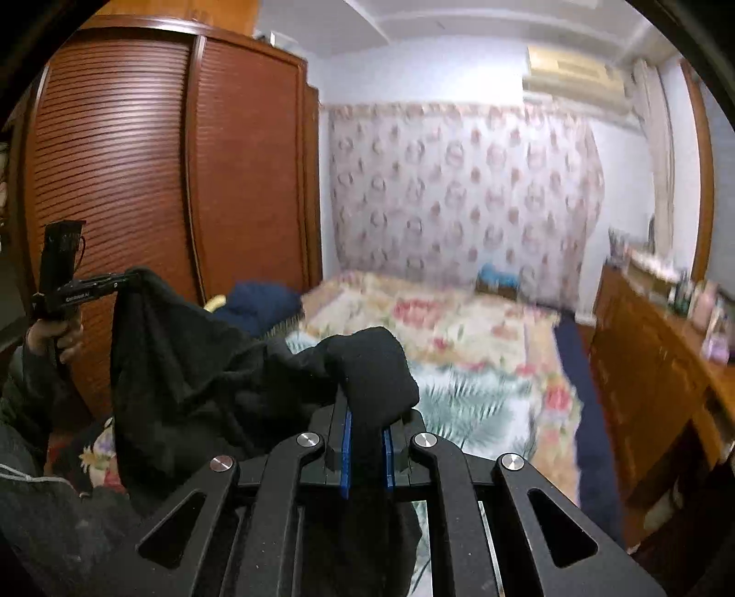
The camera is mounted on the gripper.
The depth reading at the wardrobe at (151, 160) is 71 centimetres.
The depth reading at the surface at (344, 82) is 188 centimetres.
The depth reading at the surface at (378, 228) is 229 centimetres.
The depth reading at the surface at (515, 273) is 195 centimetres.
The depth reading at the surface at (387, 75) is 174 centimetres.
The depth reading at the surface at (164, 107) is 67 centimetres.
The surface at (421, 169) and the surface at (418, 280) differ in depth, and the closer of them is the surface at (421, 169).
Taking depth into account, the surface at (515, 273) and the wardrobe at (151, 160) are 229 centimetres apart.
